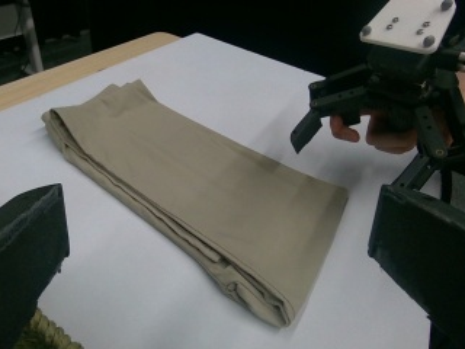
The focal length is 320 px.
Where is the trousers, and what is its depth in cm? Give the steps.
Location: (195, 191)
Edges: (43, 117), (321, 263)
Size in pixels = sqrt((321 - 43)^2 + (263 - 117)^2) = 314 px
True size ≈ 34.4 cm
Depth = focal length * true size / size in pixels = 320 * 34.4 / 314 = 35.1 cm
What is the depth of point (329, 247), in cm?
29.9
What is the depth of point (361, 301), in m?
0.265
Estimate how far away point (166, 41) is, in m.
0.686
